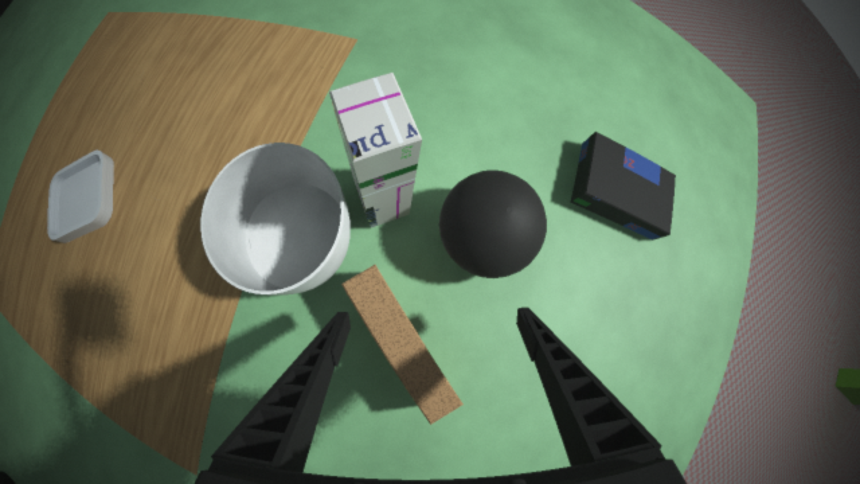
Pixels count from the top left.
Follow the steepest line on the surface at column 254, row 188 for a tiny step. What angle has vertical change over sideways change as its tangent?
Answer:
84°.
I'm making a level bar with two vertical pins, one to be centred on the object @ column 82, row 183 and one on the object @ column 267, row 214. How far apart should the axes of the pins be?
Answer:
19.8cm.
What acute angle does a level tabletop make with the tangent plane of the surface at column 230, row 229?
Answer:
85°.
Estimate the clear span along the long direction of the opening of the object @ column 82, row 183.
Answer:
6.6cm.
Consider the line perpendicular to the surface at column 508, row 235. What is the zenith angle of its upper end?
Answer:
24°.
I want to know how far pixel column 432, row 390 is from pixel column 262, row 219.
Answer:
13.4cm.
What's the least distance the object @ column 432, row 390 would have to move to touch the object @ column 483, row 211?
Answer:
3.5cm.
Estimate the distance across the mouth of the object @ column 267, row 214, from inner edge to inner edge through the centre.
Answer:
6.8cm.
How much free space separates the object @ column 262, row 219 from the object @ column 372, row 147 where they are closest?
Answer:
0.8cm.
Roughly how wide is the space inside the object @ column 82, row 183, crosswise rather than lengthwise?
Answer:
5.1cm.
